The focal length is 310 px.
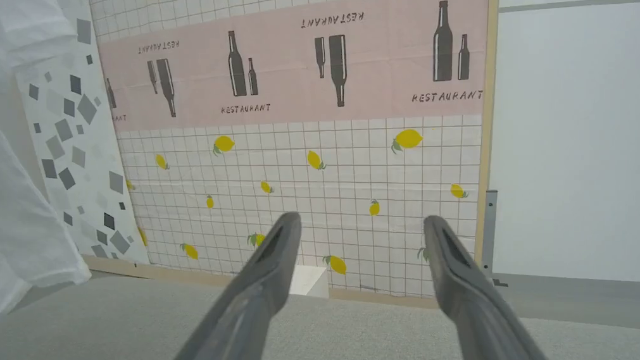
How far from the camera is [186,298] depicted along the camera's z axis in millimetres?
518

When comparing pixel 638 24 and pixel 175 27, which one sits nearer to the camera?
pixel 638 24

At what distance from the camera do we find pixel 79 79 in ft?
3.963

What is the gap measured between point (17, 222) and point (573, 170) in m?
1.148

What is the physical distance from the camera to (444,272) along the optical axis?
0.081 metres

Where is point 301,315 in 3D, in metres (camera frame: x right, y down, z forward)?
(-0.025, 0.191, 0.435)

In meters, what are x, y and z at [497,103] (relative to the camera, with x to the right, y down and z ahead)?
(0.516, -0.223, 0.867)

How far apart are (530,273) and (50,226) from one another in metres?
1.155

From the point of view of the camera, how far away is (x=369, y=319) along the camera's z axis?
1.340 feet

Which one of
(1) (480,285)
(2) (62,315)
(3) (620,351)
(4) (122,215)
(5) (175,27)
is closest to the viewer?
(1) (480,285)

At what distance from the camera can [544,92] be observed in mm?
820

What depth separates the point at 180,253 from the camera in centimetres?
124.6

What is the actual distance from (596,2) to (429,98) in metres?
0.507

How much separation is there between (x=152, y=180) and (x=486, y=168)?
3.699 ft

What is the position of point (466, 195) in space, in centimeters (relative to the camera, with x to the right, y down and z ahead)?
(38.9, 4.2, 79.6)

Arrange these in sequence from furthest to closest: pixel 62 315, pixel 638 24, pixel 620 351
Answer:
pixel 638 24, pixel 62 315, pixel 620 351

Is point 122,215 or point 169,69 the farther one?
point 122,215

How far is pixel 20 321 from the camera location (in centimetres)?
50.7

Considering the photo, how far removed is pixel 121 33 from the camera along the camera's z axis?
1.089 metres

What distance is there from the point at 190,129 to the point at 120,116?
0.304m

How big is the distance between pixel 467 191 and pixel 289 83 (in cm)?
57.8

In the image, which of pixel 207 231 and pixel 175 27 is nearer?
pixel 175 27

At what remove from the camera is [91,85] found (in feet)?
3.911
